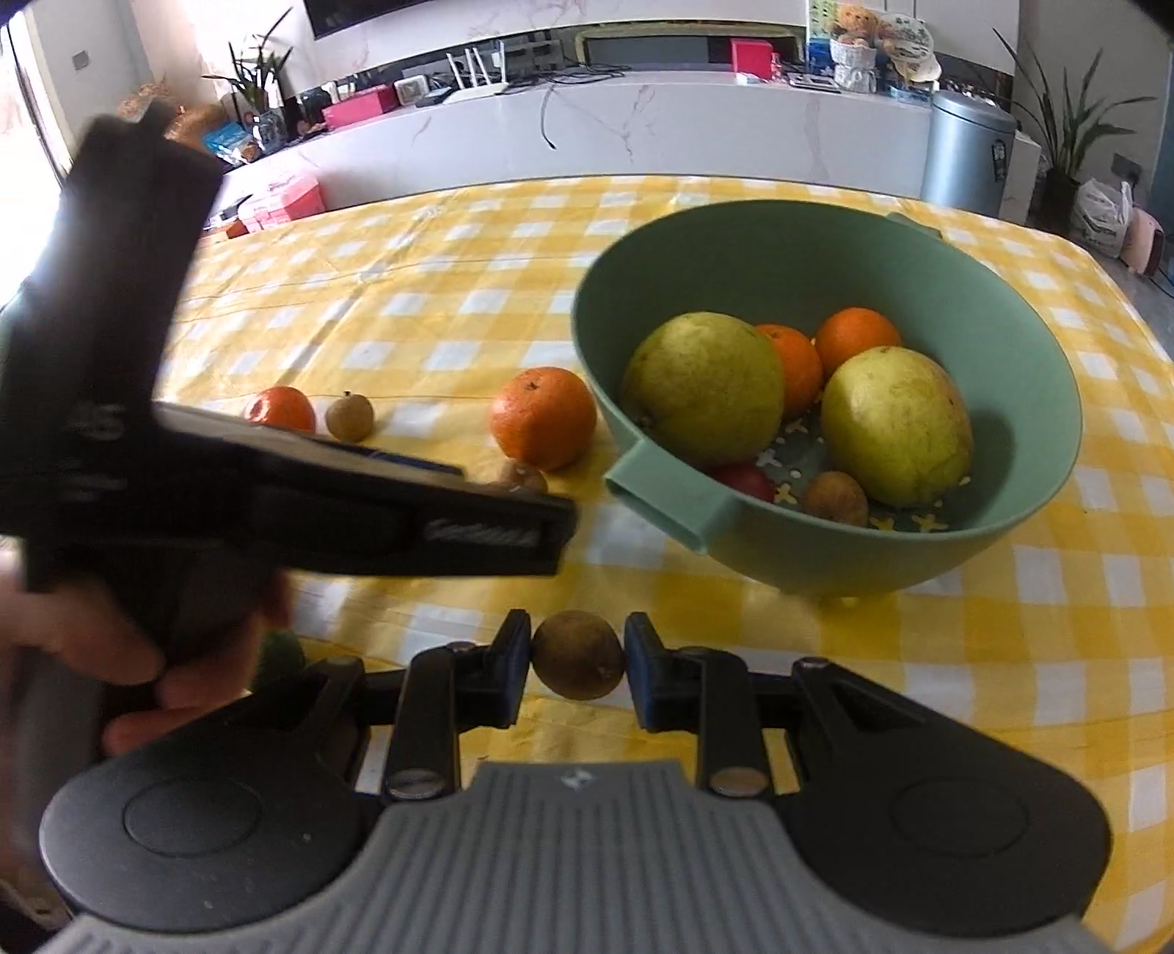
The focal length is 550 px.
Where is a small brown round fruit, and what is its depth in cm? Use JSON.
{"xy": [577, 654], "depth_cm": 12.2}
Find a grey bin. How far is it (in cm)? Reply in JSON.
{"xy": [972, 133], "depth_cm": 86.3}
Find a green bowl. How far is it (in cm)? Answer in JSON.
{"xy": [764, 263], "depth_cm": 24.0}
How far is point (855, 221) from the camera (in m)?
0.218
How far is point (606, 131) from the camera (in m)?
1.352
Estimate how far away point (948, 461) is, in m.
0.168
